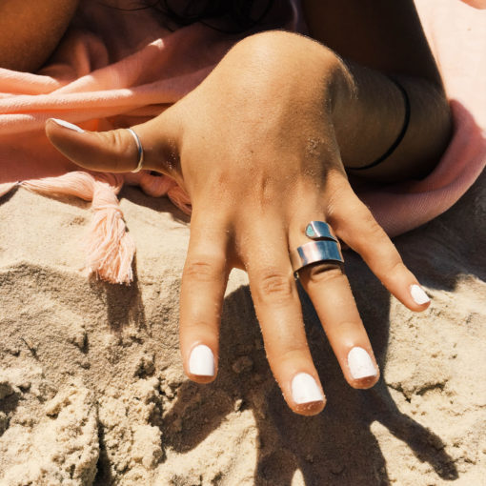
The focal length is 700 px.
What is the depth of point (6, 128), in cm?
36.7
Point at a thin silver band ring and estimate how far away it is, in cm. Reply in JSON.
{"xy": [139, 151], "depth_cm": 31.3}
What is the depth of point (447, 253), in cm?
42.4
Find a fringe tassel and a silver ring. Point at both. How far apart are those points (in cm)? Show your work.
Fringe tassel: at (103, 223), depth ≈ 34.9 cm
Silver ring: at (316, 247), depth ≈ 29.0 cm
Gap in the image plane ≈ 10.1 cm
Depth gap = 34.9 - 29.0 = 5.9 cm
Straight-line distance = sqrt(gap in the image plane^2 + depth gap^2) = sqrt(10.1^2 + 5.9^2) = 11.7 cm
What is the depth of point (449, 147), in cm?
43.5
